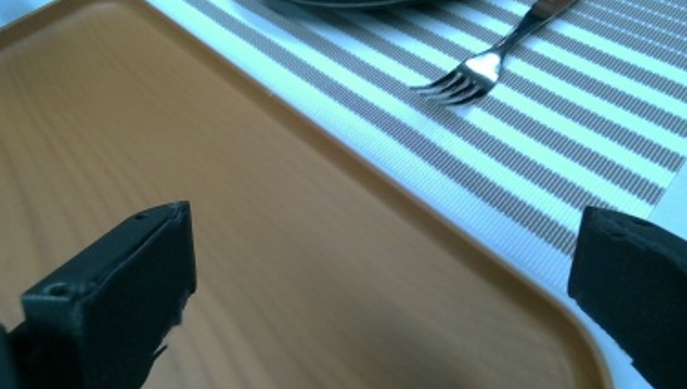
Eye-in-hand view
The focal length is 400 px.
Question: Quick one: depth of the spot at pixel x=326, y=176, in mm? Leave out the unit.
Answer: 188

Question: Between the spot at pixel x=121, y=315 and the spot at pixel x=390, y=179, what's closest to the camera?
Answer: spot at pixel x=121, y=315

Question: Estimate how far the spot at pixel x=326, y=176 lies from the spot at pixel x=143, y=293 in the physical scene. Answer in mm. Leave out the unit.
Answer: 124

Question: Quick one: depth of the spot at pixel x=198, y=101, in mm? Leave out the unit.
Answer: 221

Question: Estimate depth: the spot at pixel x=172, y=52. Answer in mm. Leave out the unit.
Answer: 245

Question: So is the spot at pixel x=143, y=293 further from the camera than 40 mm, would you say?
Answer: yep

Question: Estimate the distance between the camera and the spot at pixel x=428, y=355. Answer in mm. Leave out the unit.
Answer: 145

Question: Give the 3D distance separating the spot at pixel x=121, y=315 and the spot at pixel x=198, y=101. Answer in mm. Leave out the unit.
Answer: 179

